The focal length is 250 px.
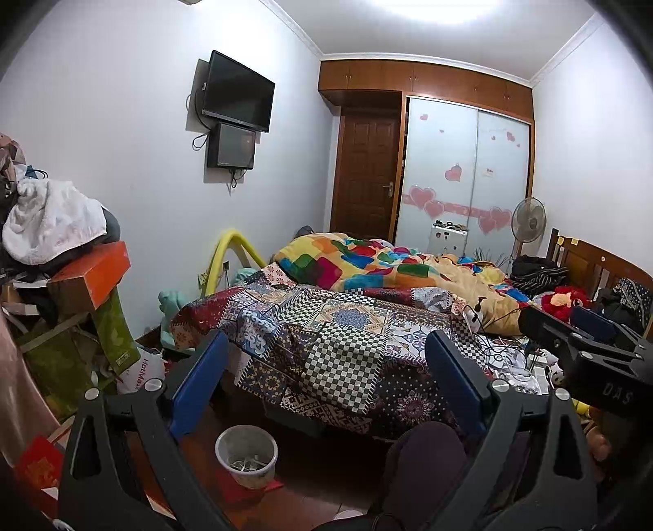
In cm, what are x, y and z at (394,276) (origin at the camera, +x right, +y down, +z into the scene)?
(29.2, 5.7, 105.1)

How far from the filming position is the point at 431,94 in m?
2.074

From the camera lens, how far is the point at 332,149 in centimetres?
322.2

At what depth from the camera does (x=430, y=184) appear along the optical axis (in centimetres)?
239.4

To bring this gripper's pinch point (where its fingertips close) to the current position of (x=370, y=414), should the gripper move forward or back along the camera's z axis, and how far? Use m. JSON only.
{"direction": "forward", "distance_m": 0.427}

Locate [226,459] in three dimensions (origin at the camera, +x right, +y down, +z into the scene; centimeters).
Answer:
(-31.1, 61.1, 55.6)

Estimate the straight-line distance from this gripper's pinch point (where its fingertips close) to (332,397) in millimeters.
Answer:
558

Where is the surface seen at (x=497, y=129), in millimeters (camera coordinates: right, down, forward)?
(1856, -1453, 1964)

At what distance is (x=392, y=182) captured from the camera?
3085 millimetres

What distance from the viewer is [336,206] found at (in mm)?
3443

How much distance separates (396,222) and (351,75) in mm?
1814

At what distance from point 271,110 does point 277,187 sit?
0.718 m

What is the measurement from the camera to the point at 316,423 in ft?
2.585

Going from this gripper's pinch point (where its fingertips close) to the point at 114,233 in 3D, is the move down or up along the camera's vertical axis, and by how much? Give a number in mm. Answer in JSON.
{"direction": "up", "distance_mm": 139}

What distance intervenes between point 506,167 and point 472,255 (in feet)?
3.533

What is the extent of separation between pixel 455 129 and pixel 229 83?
221.7 centimetres

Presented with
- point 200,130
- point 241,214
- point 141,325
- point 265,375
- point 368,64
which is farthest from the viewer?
point 368,64

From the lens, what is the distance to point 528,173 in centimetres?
195.8

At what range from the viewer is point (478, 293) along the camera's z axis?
0.964 meters

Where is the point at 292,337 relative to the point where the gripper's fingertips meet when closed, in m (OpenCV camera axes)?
(-0.096, 0.178, 0.565)

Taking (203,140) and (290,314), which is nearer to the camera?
(290,314)

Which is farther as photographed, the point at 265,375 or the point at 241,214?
the point at 241,214

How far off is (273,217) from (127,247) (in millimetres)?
1418

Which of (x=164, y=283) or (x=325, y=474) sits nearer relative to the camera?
(x=325, y=474)

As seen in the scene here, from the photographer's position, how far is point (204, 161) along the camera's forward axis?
1.313 metres

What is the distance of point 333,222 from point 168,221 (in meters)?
2.567

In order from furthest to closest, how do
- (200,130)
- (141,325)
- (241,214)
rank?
(241,214), (200,130), (141,325)
